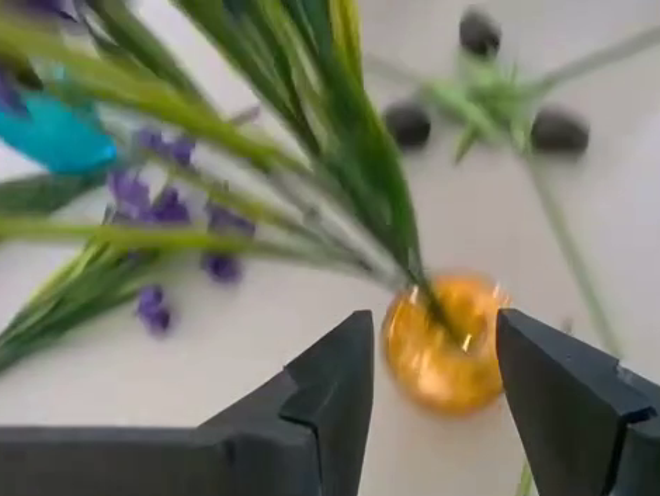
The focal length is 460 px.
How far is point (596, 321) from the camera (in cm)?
31.2
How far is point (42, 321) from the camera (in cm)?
30.2
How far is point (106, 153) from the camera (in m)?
0.37
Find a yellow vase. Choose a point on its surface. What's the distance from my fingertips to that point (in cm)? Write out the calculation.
Where the fingertips would meet: pixel (432, 337), depth ≈ 11.0 cm
Yellow vase: pixel (445, 344), depth ≈ 21.0 cm
Ahead = object depth - fingertip depth = 21.0 - 11.0 = 10.0 cm
Right of the fingertips ≈ 1.6 cm
Down from the fingertips ≈ 2.1 cm
Total distance = √(ahead² + right² + down²) = √(10.0² + 1.6² + 2.1²) = 10.3 cm
